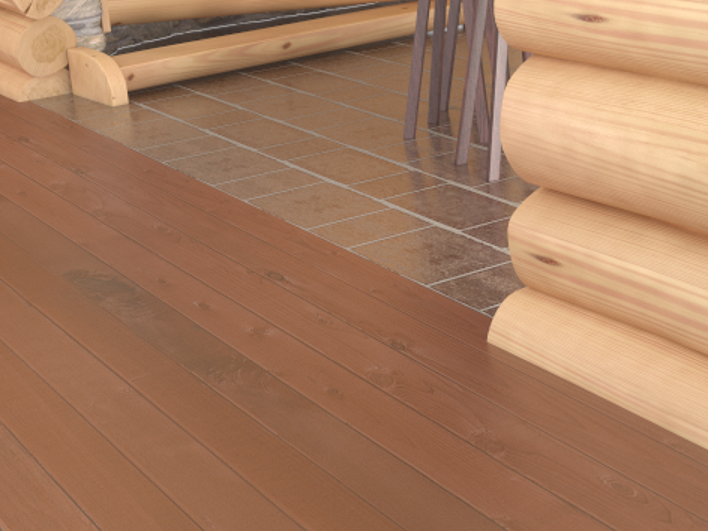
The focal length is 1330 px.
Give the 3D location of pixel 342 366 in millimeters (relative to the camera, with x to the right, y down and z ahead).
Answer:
(-34, 306, 4008)

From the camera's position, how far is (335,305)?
176 inches

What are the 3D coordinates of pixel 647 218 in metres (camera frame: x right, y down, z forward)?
(0.82, -0.13, 3.72)

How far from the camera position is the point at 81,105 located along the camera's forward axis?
7.58m

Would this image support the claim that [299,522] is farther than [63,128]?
No

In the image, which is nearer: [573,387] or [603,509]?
[603,509]

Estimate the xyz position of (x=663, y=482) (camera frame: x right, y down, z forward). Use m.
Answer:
(0.76, 0.53, 3.25)

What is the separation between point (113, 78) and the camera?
7480mm

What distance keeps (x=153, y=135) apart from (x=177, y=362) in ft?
9.59

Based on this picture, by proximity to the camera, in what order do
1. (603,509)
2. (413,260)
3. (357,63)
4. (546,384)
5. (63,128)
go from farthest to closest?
(357,63) > (63,128) > (413,260) > (546,384) > (603,509)

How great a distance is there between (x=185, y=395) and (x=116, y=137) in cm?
322

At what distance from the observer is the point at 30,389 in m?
3.99

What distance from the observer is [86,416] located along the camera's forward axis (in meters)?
3.79

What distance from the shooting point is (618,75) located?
360cm

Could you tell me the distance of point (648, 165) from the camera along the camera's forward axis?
3417 millimetres

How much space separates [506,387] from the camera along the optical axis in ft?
12.5

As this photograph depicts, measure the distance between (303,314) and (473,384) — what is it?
2.63 feet

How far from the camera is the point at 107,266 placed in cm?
499

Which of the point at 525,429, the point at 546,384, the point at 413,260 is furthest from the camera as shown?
the point at 413,260

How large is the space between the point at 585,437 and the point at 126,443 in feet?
4.06

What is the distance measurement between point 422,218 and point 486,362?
142 cm

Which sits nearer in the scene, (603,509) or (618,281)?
(603,509)

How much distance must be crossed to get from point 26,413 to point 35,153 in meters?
3.02
